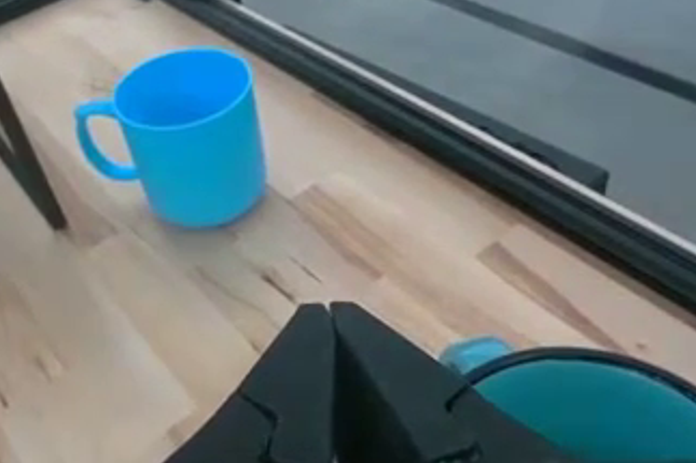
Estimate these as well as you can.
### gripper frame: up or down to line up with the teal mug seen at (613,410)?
It's down in the gripper's frame.

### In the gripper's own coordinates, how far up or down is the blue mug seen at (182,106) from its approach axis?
Shift 4.5 cm down.

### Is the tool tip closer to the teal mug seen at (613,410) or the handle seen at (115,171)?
Should be the teal mug.

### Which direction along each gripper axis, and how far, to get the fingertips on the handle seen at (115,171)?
You'd move 10.7 cm left, 9.0 cm down and 36.1 cm forward.

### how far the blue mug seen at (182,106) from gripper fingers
approx 36.8 cm

